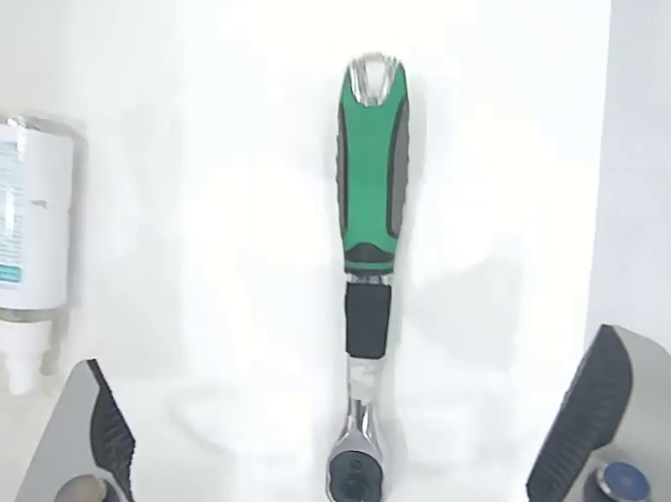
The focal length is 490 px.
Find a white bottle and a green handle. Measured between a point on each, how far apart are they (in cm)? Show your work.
White bottle: pixel (23, 155), depth ≈ 21.1 cm
Green handle: pixel (375, 100), depth ≈ 18.8 cm
Difference in the image plane ≈ 15.8 cm
Depth difference = 21.1 - 18.8 = 2.3 cm
Distance = sqrt(difference in the image plane^2 + depth difference^2) = sqrt(15.8^2 + 2.3^2) = 16.0 cm
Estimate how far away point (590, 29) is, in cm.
19.3
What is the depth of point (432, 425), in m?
0.239
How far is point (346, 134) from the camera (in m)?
0.192
